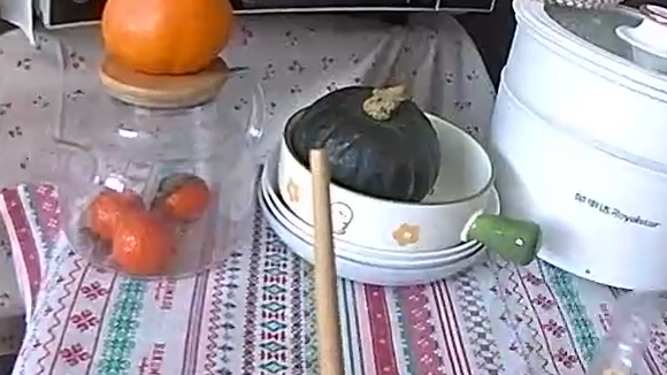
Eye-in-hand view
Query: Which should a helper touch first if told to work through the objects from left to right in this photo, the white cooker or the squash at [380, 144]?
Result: the squash
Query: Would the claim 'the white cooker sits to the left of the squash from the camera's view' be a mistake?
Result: yes
